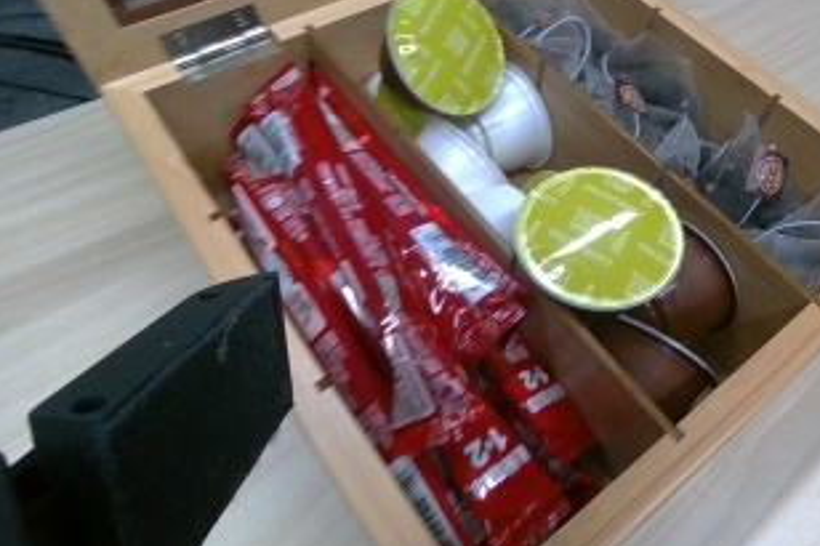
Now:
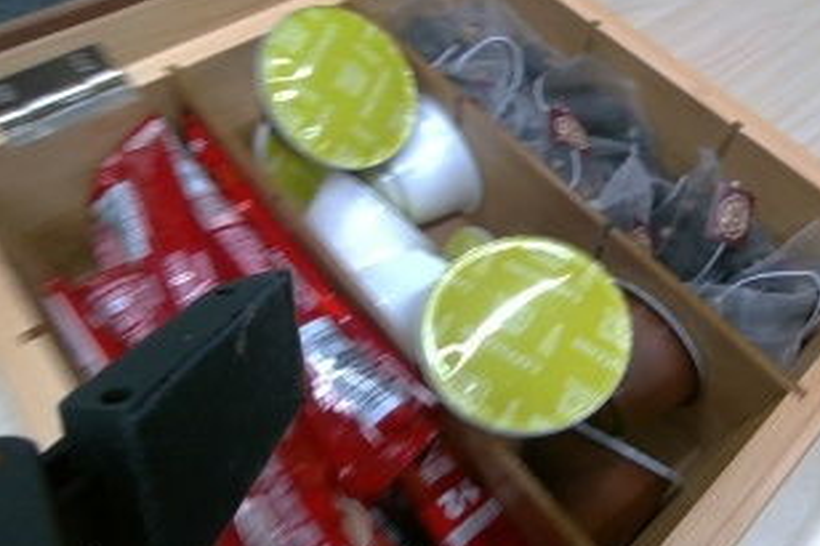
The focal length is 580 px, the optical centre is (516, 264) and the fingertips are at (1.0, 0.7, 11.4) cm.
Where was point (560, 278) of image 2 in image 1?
[628, 198]
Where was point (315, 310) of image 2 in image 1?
[426, 216]
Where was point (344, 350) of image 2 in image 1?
[450, 247]
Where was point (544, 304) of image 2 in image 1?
[614, 217]
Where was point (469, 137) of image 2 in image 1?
[546, 98]
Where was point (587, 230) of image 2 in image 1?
[645, 173]
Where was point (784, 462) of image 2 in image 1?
[805, 351]
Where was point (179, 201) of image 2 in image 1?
[322, 126]
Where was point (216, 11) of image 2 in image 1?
out of view
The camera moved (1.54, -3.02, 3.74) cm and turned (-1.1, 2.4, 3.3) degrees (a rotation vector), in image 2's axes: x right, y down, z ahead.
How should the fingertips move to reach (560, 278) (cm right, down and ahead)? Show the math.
Match in image 1: (628, 198)
Lens distortion: small
With the camera's turn undone = (628, 198) rotated by (1.1, -2.4, -3.3) degrees = (599, 182)
Shift in y = 182 - 278 = -96 px
Pixels from centre = 182 - 264 = -82 px
Depth = (focal length · move down - pixels from centre · move ahead) / shift = (580 · (-3.02) - (-82) · 3.74) / (-96) = (-1751.6 - (-306.68)) / (-96) = -1444.92 / (-96) = 15.1 cm
Right of the camera = (x - centre x) · depth / focal length = (560 - 516) · 15.1 / 580 = 1.1 cm
Down from the camera = (y - centre y) · depth / focal length = (278 - 264) · 15.1 / 580 = 0.4 cm
Offset = (right, down, depth) - fingertips = (1.1, 0.4, 15.1) - (1.0, 0.7, 11.4) = (0.1, -0.3, 3.7) cm
Between the fingers? no
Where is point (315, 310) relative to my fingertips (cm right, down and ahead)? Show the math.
Match in image 1: (426, 216)
Lens distortion: small
With the camera's turn undone = (426, 216) rotated by (1.1, -2.4, -3.3) degrees = (398, 210)
Shift in y = 210 - 310 = -100 px
Pixels from centre = 210 - 264 = -54 px
Depth = (focal length · move down - pixels from centre · move ahead) / shift = (580 · (-3.02) - (-54) · 3.74) / (-100) = (-1751.6 - (-201.96)) / (-100) = -1549.64 / (-100) = 15.5 cm
Right of the camera = (x - centre x) · depth / focal length = (315 - 516) · 15.5 / 580 = -5.4 cm
Down from the camera = (y - centre y) · depth / focal length = (310 - 264) · 15.5 / 580 = 1.2 cm
Offset = (right, down, depth) - fingertips = (-5.4, 1.2, 15.5) - (1.0, 0.7, 11.4) = (-6.4, 0.5, 4.1) cm
Between the fingers? no
